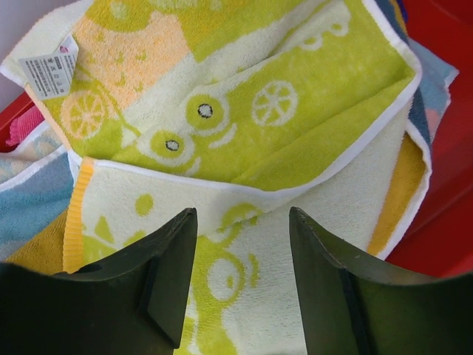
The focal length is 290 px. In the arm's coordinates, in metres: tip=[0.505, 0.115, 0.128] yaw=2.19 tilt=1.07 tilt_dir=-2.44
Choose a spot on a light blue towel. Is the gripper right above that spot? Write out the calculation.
Light blue towel: at (35, 196)
Where the gripper would land: (249, 218)
Gap right in the picture ≈ -0.169 m
Gap up in the picture ≈ 0.017 m
Picture right, in the arm's axes = (cos(yaw), sin(yaw)) = (cos(2.19), sin(2.19)) = (-0.580, 0.814)
Picture up, in the arm's axes = (-sin(yaw), cos(yaw)) = (-0.814, -0.580)
Move = gap right * picture right + gap up * picture up = -0.169 * (-0.580, 0.814) + 0.017 * (-0.814, -0.580) = (0.084, -0.147) m
Target = tip + move = (0.505, 0.115) + (0.084, -0.147) = (0.589, -0.032) m
Length of the move = sqrt(0.084^2 + (-0.147)^2) = 0.169 m
Lined up (within 0.02 m)? 0.169 >= 0.02, so no
